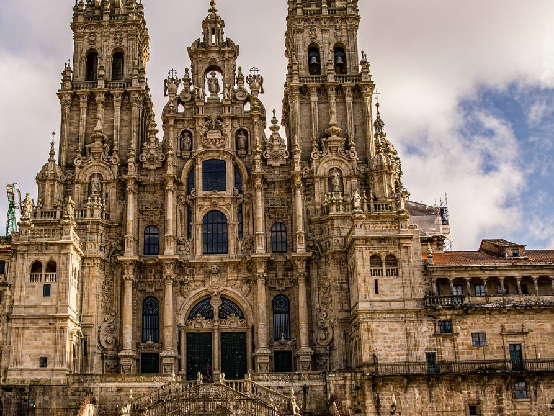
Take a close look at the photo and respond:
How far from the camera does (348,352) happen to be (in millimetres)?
52552

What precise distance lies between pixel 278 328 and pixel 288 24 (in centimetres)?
2469

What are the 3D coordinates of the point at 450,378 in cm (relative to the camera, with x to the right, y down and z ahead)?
(1010, 998, 4765)

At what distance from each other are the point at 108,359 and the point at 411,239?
21.4 m

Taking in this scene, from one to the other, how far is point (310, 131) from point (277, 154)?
328cm

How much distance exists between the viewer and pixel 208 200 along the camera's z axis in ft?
187

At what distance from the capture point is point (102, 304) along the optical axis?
2104 inches

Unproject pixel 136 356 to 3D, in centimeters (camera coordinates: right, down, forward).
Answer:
(-948, 1006, 5339)

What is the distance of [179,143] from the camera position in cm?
5880

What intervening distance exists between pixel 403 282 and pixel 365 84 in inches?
678

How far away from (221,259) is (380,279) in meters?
11.6

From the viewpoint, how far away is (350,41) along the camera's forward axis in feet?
205

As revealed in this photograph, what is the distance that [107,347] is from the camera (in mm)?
52810

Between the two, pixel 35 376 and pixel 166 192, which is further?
pixel 166 192

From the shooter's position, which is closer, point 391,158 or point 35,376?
point 35,376

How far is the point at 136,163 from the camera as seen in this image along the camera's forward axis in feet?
190

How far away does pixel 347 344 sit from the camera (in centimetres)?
5267

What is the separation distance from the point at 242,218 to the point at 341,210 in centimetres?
715

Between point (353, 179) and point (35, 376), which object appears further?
point (353, 179)

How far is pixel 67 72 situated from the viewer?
6031 cm

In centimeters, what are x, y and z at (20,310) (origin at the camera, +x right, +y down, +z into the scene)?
(-1598, 642, 4872)
